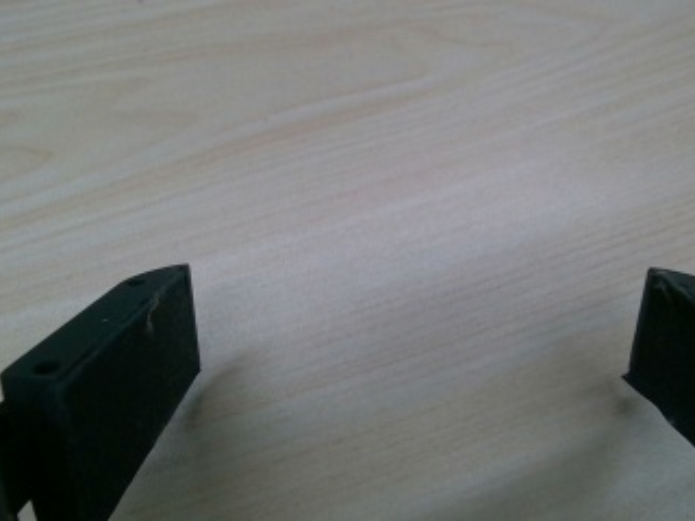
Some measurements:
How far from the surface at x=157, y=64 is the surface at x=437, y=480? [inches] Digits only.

5.9

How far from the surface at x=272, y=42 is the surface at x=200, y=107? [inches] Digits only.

1.4

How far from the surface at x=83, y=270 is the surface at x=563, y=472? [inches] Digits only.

4.7

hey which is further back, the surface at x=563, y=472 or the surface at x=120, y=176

surface at x=120, y=176

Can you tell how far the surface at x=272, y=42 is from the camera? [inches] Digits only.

6.3

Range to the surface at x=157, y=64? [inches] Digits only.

6.2

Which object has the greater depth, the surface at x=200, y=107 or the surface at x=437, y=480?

surface at x=200, y=107

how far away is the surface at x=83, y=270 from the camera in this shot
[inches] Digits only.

4.7

